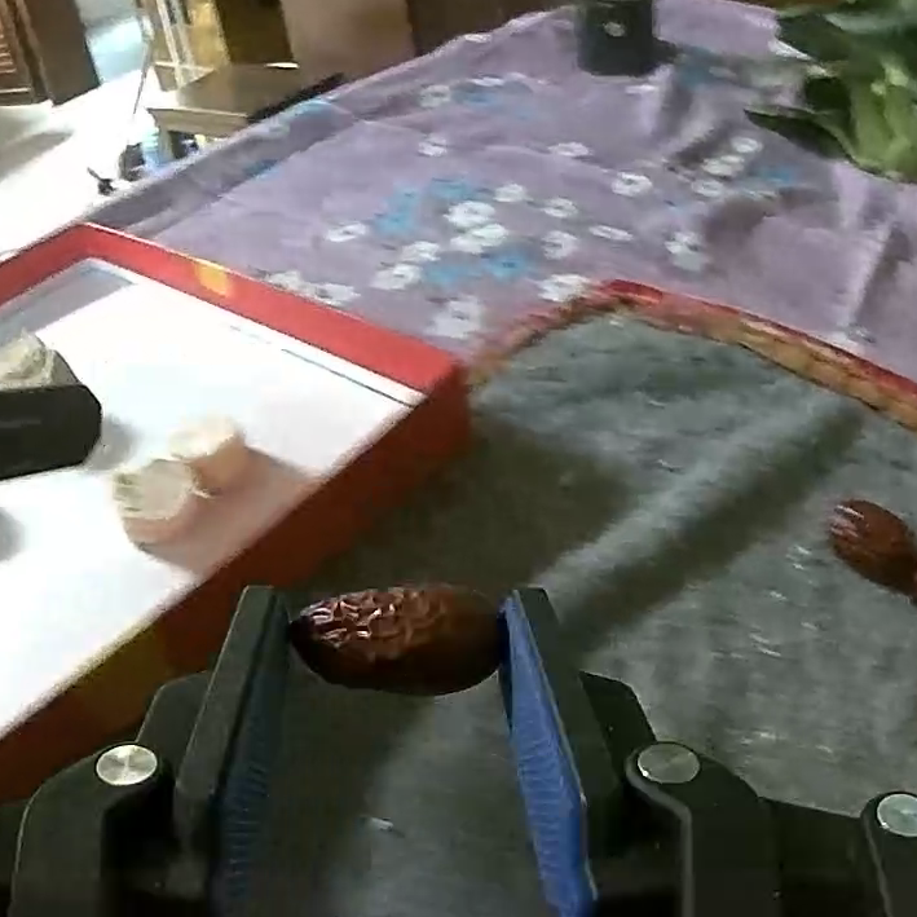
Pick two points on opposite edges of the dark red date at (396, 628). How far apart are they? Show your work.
Real size ≈ 1.6 cm
Edge pixels: (396, 587), (396, 693)
Size in pixels = 693 - 587 = 106 px
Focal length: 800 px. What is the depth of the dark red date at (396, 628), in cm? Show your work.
Distance = focal length × real size / size in pixels = 800 × 1.6 / 106 = 12.1 cm
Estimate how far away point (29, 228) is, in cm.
237.2
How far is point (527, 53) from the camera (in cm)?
56.6
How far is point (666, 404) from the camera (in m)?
0.26
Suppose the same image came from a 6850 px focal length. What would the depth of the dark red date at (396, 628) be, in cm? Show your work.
Distance = focal length × real size / size in pixels = 6850 × 1.6 / 106 = 103.4 cm
